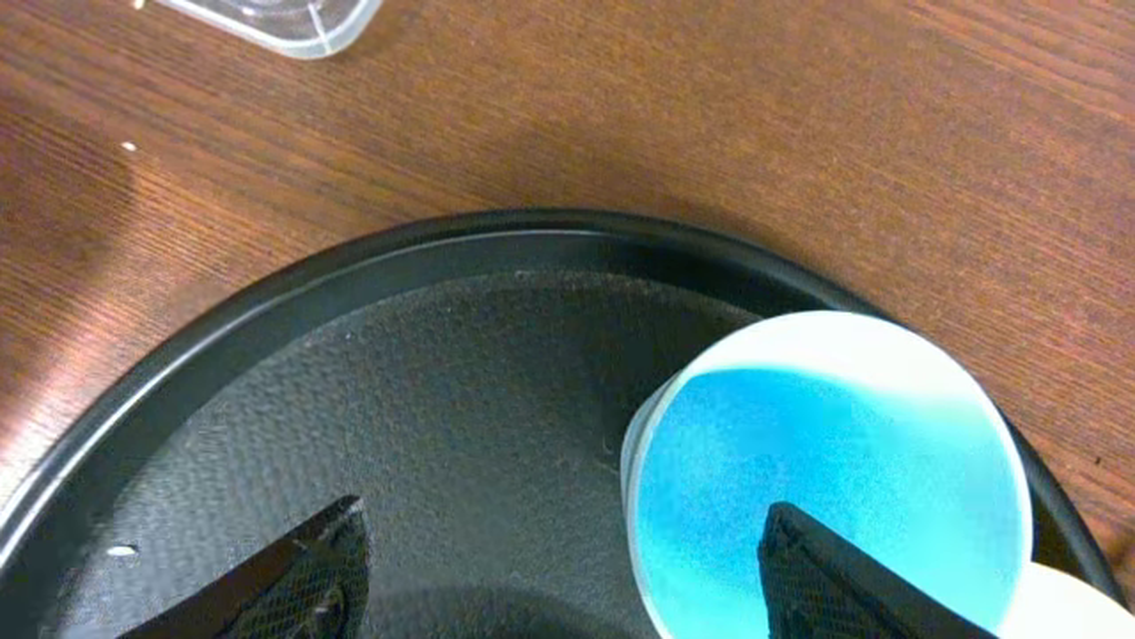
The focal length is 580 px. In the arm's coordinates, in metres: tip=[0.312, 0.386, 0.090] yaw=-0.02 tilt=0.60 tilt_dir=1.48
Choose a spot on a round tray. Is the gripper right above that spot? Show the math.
Round tray: pixel (355, 355)
Spot straight below the gripper: (549, 470)
Error right in the image ≈ -0.066 m
Error up in the image ≈ 0.039 m
Image right, in the arm's axes = (cos(yaw), sin(yaw)) = (cos(-0.02), sin(-0.02)) = (1.000, -0.020)
Image up, in the arm's axes = (-sin(yaw), cos(yaw)) = (0.020, 1.000)
Move = error right × image right + error up × image up = -0.066 × (1.000, -0.020) + 0.039 × (0.020, 1.000) = (-0.065, 0.040) m
Goal = tip + move = (0.312, 0.386) + (-0.065, 0.040) = (0.247, 0.426) m
Length of the move = √((-0.065)² + 0.040²) = 0.076 m
Lined up (within 0.02 m)? 0.076 ≥ 0.02, so no
